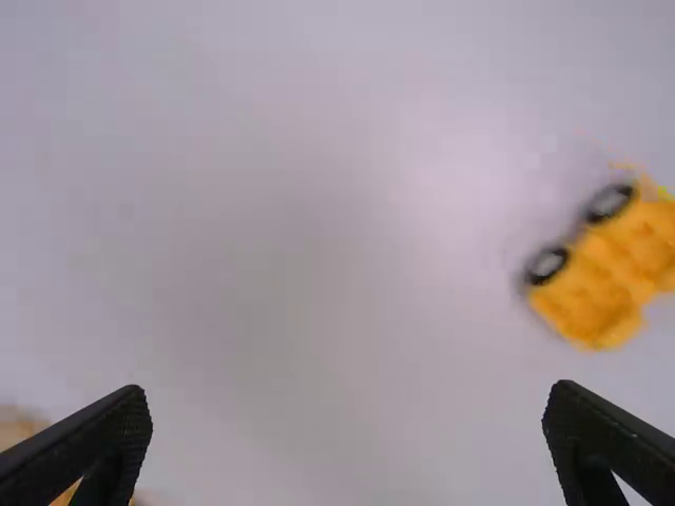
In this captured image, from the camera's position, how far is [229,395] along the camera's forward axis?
0.273m

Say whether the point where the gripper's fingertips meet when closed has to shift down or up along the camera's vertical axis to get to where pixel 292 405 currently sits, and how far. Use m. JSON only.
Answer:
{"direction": "down", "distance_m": 0.064}

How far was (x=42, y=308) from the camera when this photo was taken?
26.6 centimetres

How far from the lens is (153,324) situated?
26.6cm

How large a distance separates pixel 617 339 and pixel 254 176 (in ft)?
0.743

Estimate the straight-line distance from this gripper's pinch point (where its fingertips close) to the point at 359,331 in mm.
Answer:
168

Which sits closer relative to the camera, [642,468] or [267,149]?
[642,468]

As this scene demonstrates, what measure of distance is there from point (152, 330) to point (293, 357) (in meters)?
0.094

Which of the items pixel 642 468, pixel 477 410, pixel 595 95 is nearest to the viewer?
pixel 642 468

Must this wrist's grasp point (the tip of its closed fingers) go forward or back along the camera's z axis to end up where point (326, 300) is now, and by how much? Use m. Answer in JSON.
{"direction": "forward", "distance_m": 0.165}

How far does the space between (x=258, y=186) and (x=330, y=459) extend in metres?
0.187

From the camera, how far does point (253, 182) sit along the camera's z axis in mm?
248

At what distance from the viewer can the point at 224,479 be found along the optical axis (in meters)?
0.284

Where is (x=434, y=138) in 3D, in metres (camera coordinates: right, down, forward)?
(0.051, -0.069, 0.240)

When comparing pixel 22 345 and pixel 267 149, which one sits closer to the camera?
pixel 267 149

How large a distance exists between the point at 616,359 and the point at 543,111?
0.163m

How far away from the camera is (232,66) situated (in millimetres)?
237

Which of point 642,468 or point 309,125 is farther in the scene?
point 309,125

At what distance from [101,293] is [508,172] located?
0.265 m

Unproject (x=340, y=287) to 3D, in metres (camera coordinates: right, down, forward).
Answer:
(-0.004, 0.019, 0.258)

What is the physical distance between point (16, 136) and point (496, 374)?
1.093 feet

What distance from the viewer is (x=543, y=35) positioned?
22.8 cm

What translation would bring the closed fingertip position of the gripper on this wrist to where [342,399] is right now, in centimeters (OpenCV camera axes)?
(-0.3, 5.9, 17.6)

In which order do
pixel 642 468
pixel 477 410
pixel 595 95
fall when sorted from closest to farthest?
pixel 642 468 → pixel 595 95 → pixel 477 410

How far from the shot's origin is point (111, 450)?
80mm

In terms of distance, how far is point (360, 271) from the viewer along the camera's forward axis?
255mm

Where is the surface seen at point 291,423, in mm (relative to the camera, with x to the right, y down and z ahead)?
(-37, 111, 275)
